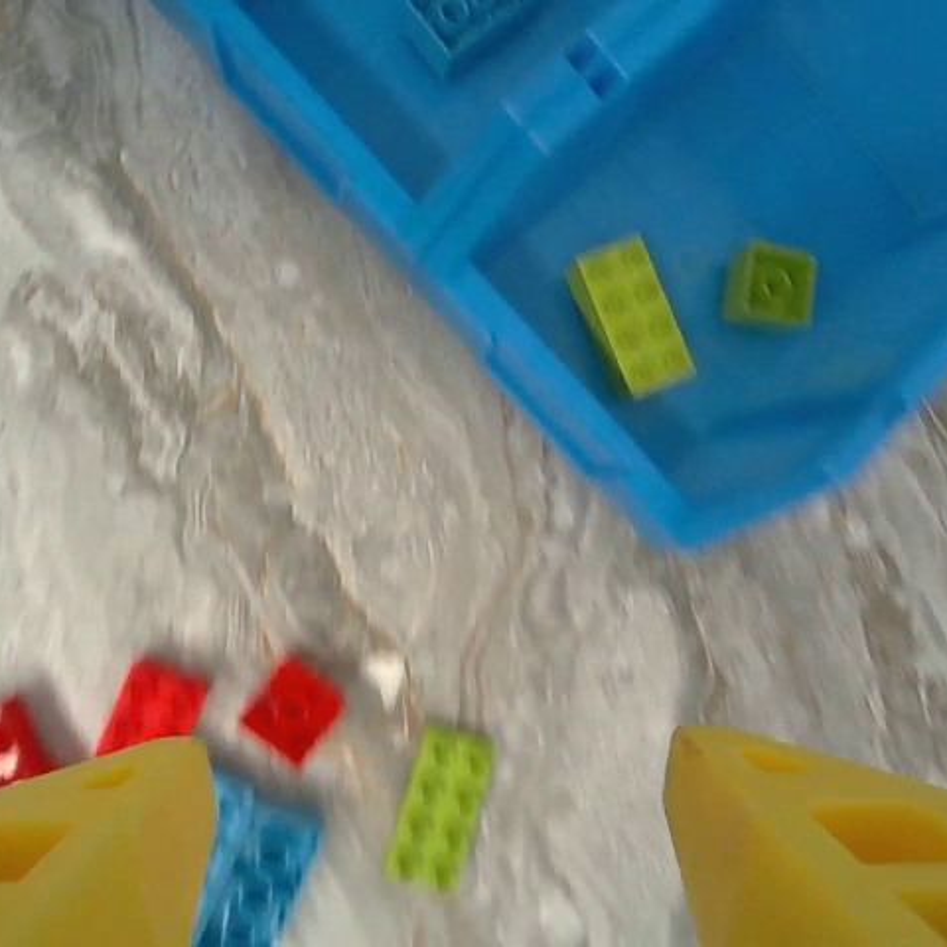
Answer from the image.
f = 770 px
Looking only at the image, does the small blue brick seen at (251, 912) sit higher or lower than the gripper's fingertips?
Lower
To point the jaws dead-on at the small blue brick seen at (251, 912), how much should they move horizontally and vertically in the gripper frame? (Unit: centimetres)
Left: 7.1 cm and down: 21.1 cm
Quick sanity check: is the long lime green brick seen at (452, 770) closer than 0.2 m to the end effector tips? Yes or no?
No
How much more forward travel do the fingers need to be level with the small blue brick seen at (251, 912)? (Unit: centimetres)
Around 12.9 cm
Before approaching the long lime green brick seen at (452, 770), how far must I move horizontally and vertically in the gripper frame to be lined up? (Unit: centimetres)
Right: 0.9 cm and down: 18.0 cm
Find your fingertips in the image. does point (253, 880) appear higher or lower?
Lower
